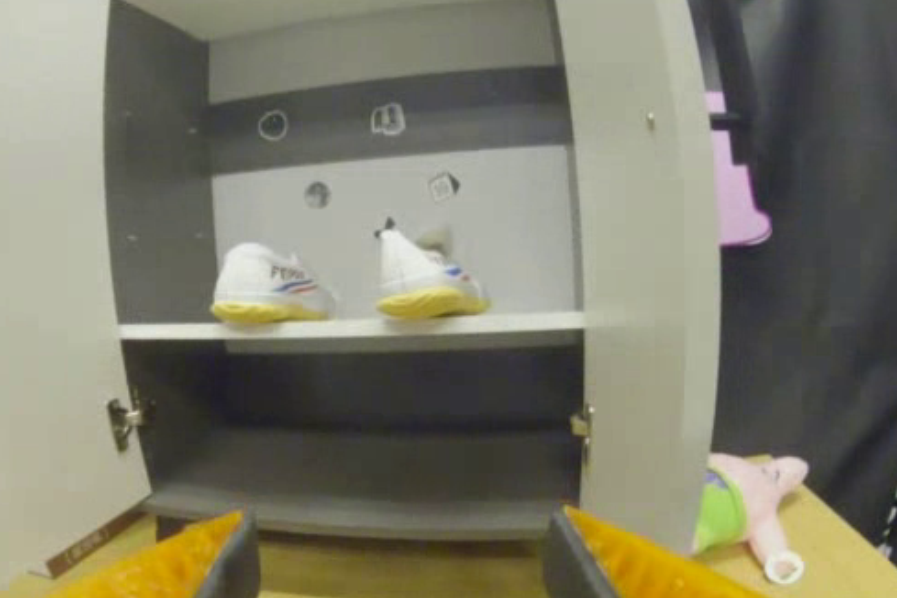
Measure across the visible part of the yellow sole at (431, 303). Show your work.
True size ≈ 9.3 cm
Endpoints: (378, 303), (487, 303)
Size in the image = 487 − 378 = 109 px
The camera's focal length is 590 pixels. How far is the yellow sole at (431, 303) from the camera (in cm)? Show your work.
Distance from the camera = focal length × true size ÷ size in the image = 590 × 9.3 ÷ 109 = 50.3 cm
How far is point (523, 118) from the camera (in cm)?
71.3
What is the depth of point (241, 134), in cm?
79.0
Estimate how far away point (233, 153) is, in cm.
79.5
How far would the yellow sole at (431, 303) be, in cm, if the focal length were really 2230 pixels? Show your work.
Distance from the camera = focal length × true size ÷ size in the image = 2230 × 9.3 ÷ 109 = 190.3 cm
